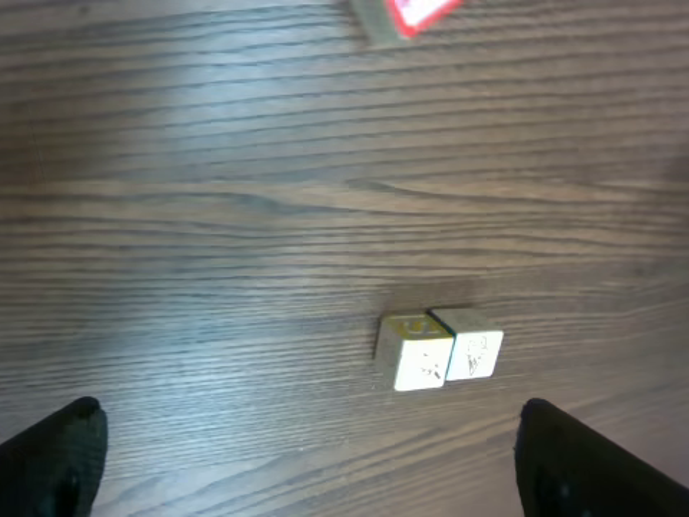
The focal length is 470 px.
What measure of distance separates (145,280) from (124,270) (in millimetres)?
11

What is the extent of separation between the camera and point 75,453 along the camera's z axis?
0.079m

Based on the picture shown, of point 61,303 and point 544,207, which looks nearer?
point 61,303

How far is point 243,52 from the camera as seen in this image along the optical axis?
0.630ft

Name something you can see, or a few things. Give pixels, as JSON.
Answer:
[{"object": "red-framed block", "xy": [411, 13]}]

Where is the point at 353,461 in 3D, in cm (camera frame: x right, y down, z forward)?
(0.5, 12.9, 29.7)

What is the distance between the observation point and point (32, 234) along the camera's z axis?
18.4cm

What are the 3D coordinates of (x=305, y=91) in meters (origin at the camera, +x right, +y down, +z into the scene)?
(-0.018, -0.074, 0.207)

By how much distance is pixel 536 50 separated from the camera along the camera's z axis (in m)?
0.243

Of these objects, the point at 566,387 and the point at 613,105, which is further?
the point at 566,387

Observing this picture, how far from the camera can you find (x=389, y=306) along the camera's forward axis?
0.265m

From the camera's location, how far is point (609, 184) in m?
0.293

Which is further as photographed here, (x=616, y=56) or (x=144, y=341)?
(x=616, y=56)

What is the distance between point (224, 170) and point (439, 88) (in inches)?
4.38

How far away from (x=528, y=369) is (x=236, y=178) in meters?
0.237

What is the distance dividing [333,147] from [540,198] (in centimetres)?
13.1

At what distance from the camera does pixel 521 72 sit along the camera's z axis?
244mm

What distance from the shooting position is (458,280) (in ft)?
0.906
